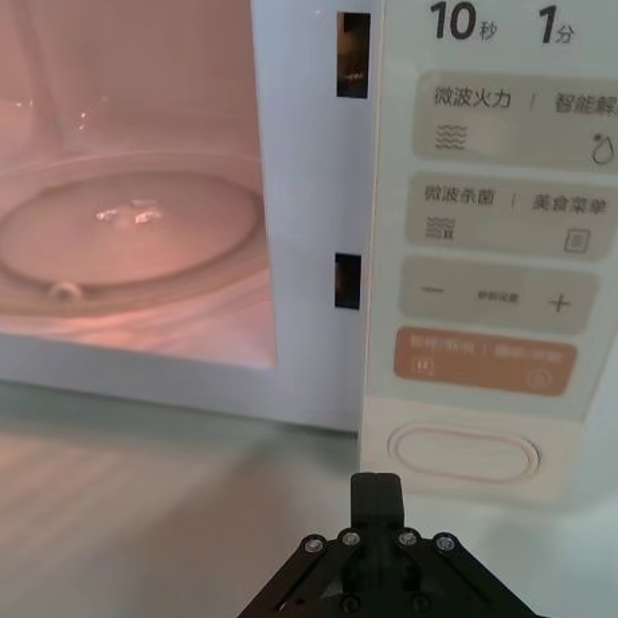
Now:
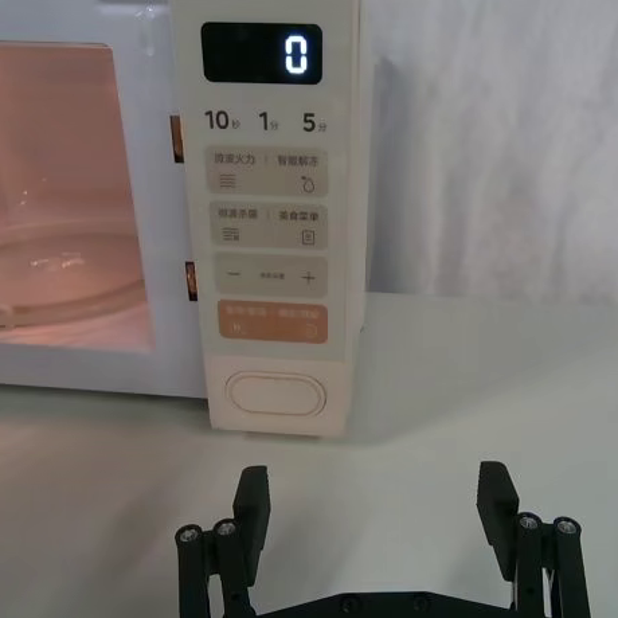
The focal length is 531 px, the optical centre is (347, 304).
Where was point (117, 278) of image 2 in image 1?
[208, 242]
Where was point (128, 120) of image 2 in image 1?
[279, 20]
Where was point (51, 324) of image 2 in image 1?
[131, 312]
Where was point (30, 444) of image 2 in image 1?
[114, 483]
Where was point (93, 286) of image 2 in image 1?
[179, 254]
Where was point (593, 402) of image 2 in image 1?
out of view
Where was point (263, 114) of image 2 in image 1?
[549, 11]
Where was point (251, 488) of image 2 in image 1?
on the gripper
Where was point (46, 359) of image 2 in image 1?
[128, 366]
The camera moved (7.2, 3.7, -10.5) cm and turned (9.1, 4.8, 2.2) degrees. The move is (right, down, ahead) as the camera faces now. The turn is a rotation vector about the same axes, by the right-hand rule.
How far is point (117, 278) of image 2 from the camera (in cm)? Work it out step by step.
Match in image 1: (208, 242)
Lens distortion: small
With the camera's turn undone = (208, 242) rotated by (-9.1, -4.8, -2.2) degrees = (159, 333)
Parallax in y = 333 - 278 = 55 px
Pixels from centre = 333 - 304 = 29 px
Depth = (focal length · move down - pixels from centre · move ahead) / parallax = (531 · 3.7 - 29 · (-10.5)) / 55 = (1964.7 - (-304.5)) / 55 = 2269.2 / 55 = 41.3 cm
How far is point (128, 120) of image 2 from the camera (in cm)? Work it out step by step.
Match in image 1: (279, 20)
Lens distortion: small
With the camera's turn undone = (279, 20) rotated by (-9.1, -4.8, -2.2) degrees = (231, 121)
Parallax in x = 231 - 128 = 103 px
Pixels from centre = 231 - 347 = -116 px
Depth = (focal length · move right - pixels from centre · move ahead) / parallax = (531 · 7.2 - (-116) · (-10.5)) / 103 = (3823.2 - 1218) / 103 = 2605.2 / 103 = 25.3 cm
